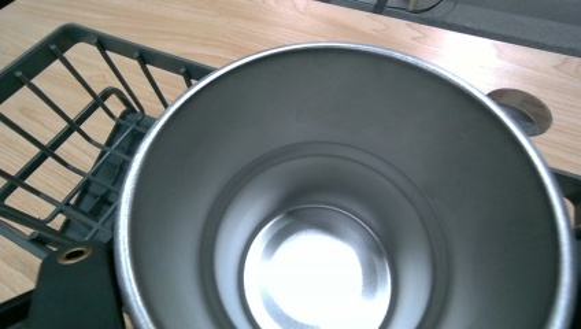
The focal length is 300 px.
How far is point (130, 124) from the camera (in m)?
0.194
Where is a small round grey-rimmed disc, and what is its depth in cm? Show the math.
Position in the image: (521, 108)
Opposite edges: (505, 88), (547, 130)
Apparent size = sqrt((547 - 505)**2 + (130 - 88)**2) = 59 px
True size ~ 4.6 cm
Distance from the camera = focal length * true size / apparent size = 300 * 4.6 / 59 = 23.4 cm
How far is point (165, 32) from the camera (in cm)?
31.5
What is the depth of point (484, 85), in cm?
24.9
